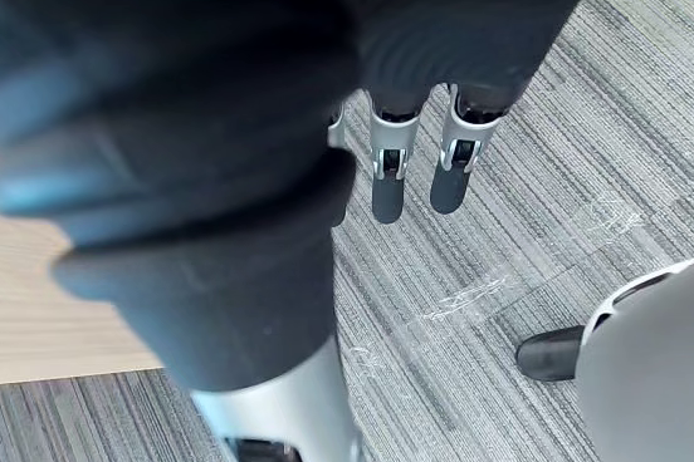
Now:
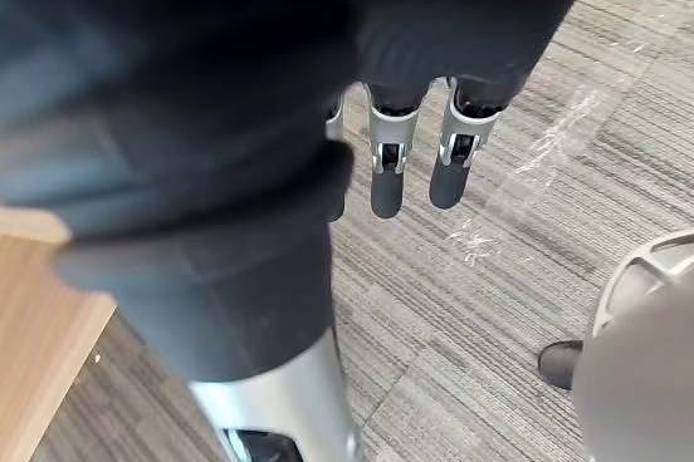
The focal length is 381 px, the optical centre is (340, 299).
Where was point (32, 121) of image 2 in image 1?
on the gripper
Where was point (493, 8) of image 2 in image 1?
on the gripper
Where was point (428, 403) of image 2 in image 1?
out of view
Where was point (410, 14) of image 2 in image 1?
on the gripper
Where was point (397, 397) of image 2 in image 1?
out of view
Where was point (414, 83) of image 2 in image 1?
on the gripper
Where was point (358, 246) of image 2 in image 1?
hidden
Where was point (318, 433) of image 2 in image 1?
on the gripper
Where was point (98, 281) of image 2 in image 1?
on the gripper
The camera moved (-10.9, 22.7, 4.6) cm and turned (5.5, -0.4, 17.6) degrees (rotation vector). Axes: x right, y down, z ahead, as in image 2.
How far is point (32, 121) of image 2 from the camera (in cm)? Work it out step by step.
Match in image 1: it moves with the camera, so can't triangulate
Estimated depth: about 3.9 cm
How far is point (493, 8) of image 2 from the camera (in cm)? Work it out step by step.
Match in image 1: it moves with the camera, so can't triangulate
Estimated depth: about 6.8 cm
